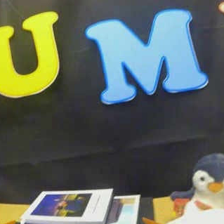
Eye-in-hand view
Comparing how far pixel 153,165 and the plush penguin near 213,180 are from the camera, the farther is pixel 153,165.
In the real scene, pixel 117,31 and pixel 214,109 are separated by 0.408 meters, point to point.
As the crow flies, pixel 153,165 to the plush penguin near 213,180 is 0.322 meters.
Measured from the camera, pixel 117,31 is 0.692 meters away.
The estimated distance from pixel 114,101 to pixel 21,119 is 0.343 meters.
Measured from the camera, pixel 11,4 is 0.739 meters away.
